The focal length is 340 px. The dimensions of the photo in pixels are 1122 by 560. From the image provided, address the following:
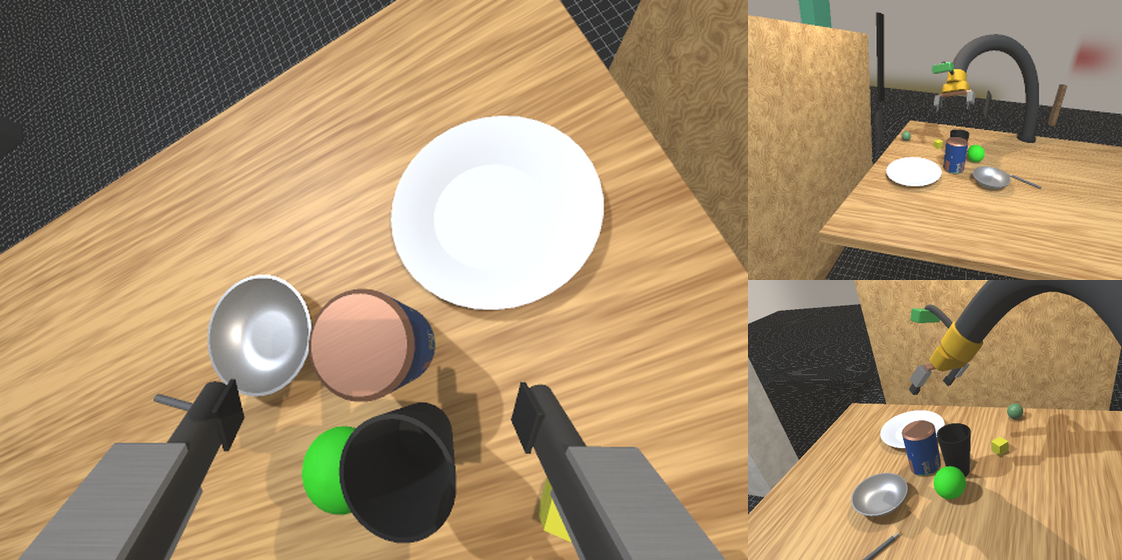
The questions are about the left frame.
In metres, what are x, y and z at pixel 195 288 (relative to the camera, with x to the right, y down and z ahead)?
(-0.212, 0.011, 0.406)

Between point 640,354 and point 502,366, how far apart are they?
10.5 centimetres

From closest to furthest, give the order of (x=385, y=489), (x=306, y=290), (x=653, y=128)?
(x=385, y=489) → (x=306, y=290) → (x=653, y=128)

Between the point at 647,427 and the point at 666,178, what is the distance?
0.664ft

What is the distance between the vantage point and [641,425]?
25.2 centimetres

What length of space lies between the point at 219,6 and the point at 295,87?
139.9 centimetres

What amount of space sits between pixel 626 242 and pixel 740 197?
0.418m

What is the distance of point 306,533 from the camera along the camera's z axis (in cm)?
31.4

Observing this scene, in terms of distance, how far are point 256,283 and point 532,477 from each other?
1.016ft

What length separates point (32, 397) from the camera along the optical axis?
455mm

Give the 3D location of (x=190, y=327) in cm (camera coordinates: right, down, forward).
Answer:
(-21.3, 5.7, 39.8)

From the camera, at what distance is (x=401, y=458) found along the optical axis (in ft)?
0.917

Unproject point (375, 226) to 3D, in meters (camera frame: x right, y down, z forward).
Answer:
(0.001, -0.054, 0.350)

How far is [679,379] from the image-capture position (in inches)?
9.85

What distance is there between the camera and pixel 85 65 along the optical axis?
1.597m

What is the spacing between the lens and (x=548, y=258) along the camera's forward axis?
0.284 m

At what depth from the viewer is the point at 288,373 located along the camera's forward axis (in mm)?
331

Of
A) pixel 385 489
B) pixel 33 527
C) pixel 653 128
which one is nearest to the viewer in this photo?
pixel 385 489

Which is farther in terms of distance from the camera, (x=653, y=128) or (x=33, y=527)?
(x=653, y=128)

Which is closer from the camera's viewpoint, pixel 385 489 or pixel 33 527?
pixel 385 489

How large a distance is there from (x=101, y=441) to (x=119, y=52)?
180.8 centimetres

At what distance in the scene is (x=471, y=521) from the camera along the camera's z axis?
10.81 inches
